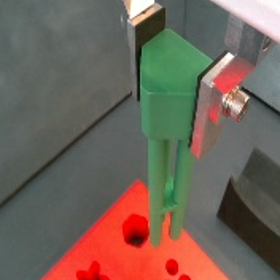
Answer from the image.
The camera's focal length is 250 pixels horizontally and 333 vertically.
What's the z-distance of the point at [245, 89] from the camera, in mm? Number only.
531

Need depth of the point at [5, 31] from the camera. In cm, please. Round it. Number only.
40

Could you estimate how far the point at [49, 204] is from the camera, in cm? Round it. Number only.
39

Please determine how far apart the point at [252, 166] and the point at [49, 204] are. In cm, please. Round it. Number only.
32

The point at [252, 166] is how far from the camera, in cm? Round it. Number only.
40

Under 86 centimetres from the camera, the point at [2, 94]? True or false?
True

